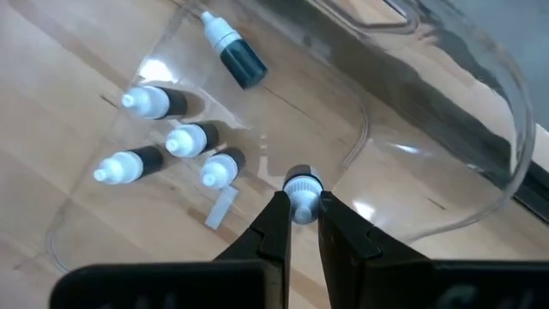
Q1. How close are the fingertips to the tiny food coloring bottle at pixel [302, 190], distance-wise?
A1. 0.007 metres

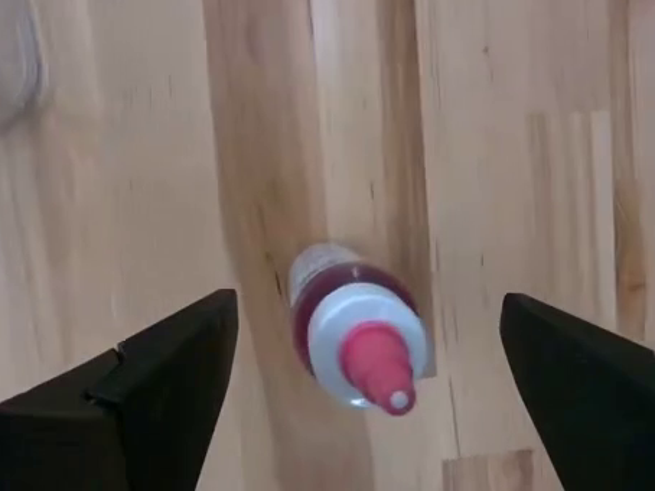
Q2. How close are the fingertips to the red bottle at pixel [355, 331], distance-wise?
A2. 0.009 metres

